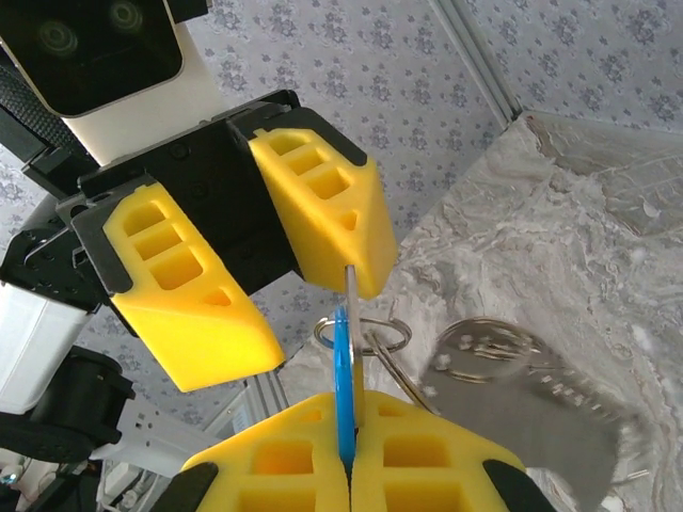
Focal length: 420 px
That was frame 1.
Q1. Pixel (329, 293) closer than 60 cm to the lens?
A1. no

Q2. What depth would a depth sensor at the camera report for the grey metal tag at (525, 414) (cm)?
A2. 49.7

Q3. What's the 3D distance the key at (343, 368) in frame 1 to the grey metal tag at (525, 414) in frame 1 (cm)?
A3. 51.5

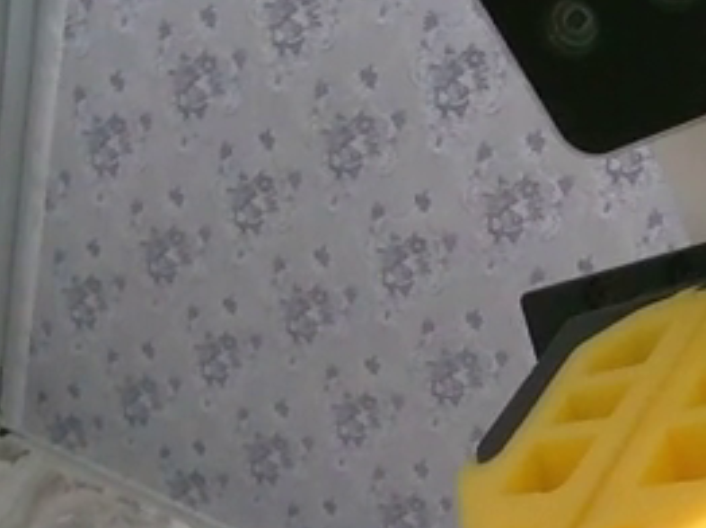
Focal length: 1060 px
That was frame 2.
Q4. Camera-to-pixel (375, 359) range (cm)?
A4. 76.4

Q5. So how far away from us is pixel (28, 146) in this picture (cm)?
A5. 80.1

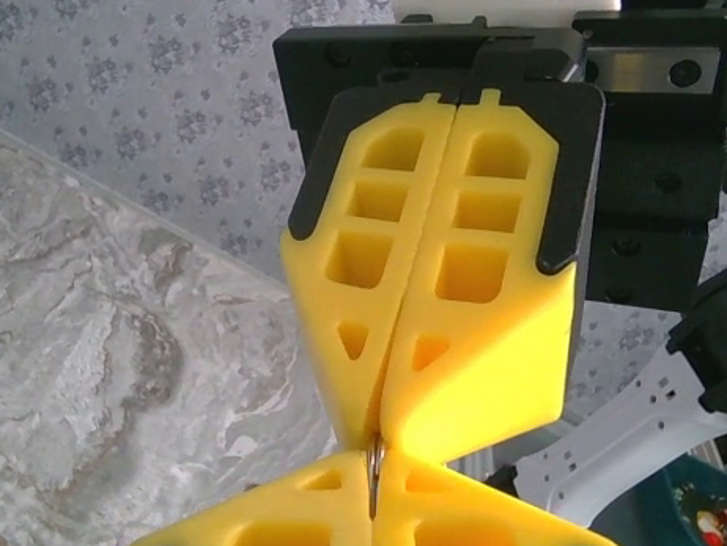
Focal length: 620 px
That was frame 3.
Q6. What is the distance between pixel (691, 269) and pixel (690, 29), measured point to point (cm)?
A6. 5.4

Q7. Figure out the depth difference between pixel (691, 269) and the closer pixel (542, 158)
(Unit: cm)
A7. 3.9

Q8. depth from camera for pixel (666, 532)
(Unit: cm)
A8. 77.9

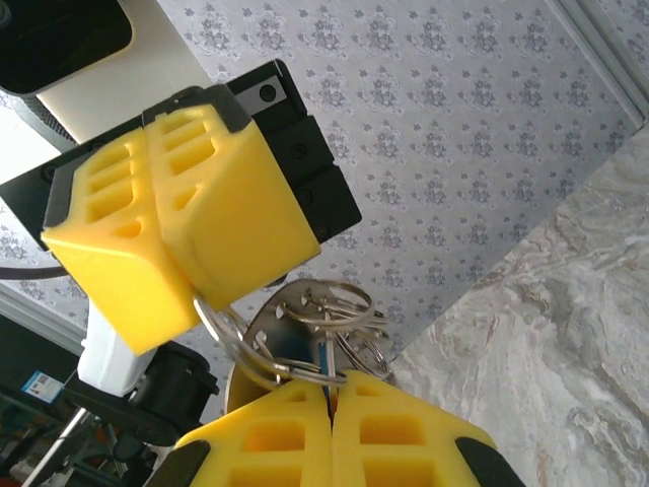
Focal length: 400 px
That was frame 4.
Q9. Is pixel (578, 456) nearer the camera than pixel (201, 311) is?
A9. no

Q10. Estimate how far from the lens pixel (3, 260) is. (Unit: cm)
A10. 71.6

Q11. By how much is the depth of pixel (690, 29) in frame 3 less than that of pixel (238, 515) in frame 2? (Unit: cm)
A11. 73.1

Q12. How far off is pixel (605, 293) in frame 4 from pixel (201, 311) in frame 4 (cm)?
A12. 60.9

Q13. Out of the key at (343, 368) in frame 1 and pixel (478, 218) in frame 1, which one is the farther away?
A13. pixel (478, 218) in frame 1

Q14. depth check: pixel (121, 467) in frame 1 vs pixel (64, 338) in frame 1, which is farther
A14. pixel (121, 467) in frame 1

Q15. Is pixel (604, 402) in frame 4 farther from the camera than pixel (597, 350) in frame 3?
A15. no

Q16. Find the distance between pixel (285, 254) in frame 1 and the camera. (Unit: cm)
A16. 17.4

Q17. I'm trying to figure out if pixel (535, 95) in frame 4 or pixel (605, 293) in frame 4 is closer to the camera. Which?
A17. pixel (605, 293) in frame 4

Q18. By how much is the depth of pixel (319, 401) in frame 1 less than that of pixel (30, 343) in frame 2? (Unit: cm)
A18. 79.1

